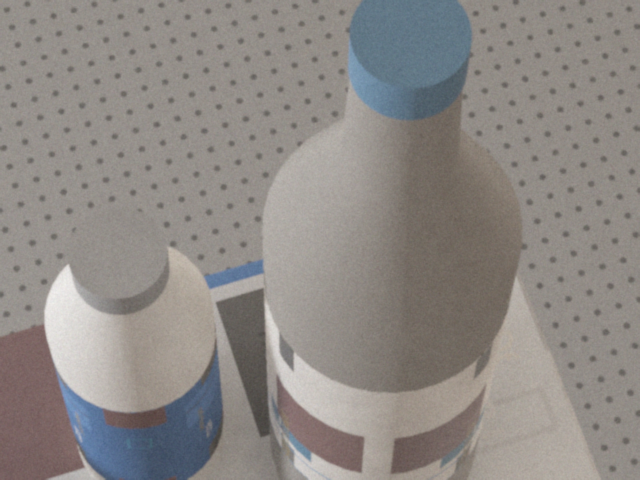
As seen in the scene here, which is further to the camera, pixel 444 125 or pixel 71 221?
pixel 71 221

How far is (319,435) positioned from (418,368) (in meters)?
0.081

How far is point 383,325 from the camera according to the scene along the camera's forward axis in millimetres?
626

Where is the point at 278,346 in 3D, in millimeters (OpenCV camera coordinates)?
(-13, 33, 686)

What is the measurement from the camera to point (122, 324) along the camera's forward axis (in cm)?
68.0

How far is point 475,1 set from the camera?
1.958 m

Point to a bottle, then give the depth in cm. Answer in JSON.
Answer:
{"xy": [388, 264], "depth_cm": 61.0}

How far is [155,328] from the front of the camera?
2.249 feet

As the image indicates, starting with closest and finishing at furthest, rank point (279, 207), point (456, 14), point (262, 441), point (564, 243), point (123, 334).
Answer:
1. point (456, 14)
2. point (279, 207)
3. point (123, 334)
4. point (262, 441)
5. point (564, 243)

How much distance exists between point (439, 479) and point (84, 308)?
151 millimetres

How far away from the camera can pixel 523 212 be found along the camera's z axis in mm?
1875

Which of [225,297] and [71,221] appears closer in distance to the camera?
[225,297]

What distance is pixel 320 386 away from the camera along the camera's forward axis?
0.677m

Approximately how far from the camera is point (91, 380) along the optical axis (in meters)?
0.700

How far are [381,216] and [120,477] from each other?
0.731 ft

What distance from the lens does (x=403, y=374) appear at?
651mm

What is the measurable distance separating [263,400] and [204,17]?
3.799 ft

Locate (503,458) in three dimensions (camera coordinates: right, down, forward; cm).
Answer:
(6.7, 8.0, 81.4)
